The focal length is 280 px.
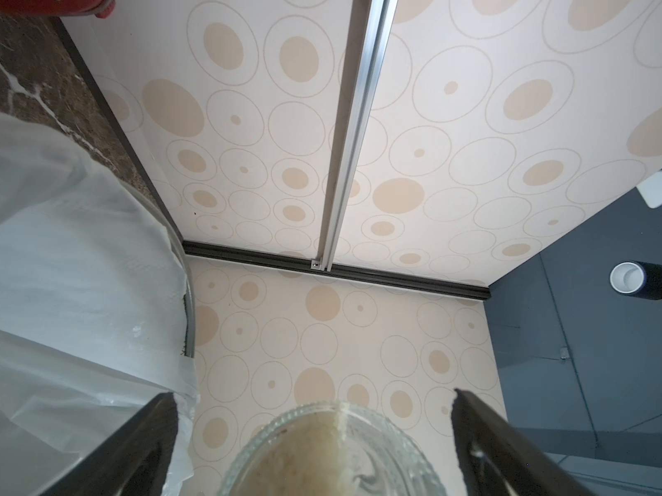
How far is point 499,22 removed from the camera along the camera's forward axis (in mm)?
352

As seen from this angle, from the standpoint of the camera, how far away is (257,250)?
2.768 feet

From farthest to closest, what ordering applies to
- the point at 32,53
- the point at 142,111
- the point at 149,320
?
the point at 142,111
the point at 32,53
the point at 149,320

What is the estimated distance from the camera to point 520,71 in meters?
0.397

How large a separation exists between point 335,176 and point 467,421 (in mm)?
524

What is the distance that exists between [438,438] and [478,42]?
76.9 centimetres

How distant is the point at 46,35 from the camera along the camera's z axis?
0.328 m

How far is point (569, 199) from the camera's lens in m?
0.583

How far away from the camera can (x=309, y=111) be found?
46.7 centimetres

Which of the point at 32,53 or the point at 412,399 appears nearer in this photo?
the point at 32,53

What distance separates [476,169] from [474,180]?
2.5 centimetres

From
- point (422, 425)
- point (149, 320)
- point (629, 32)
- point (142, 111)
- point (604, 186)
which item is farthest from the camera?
point (422, 425)

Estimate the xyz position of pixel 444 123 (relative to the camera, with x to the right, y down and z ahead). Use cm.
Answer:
(18.4, -19.0, 46.6)

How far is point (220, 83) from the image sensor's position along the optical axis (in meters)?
0.436

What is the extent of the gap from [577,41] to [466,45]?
130mm

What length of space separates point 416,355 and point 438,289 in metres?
0.210

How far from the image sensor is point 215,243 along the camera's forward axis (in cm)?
82.6

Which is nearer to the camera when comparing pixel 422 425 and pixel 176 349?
pixel 176 349

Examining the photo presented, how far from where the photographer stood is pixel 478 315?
0.891 m

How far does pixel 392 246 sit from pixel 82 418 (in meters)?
0.684

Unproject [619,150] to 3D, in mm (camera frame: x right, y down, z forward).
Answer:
(470, -150, 486)

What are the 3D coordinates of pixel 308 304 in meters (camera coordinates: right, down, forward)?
(-0.068, 0.155, 0.816)

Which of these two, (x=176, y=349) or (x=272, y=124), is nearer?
(x=176, y=349)
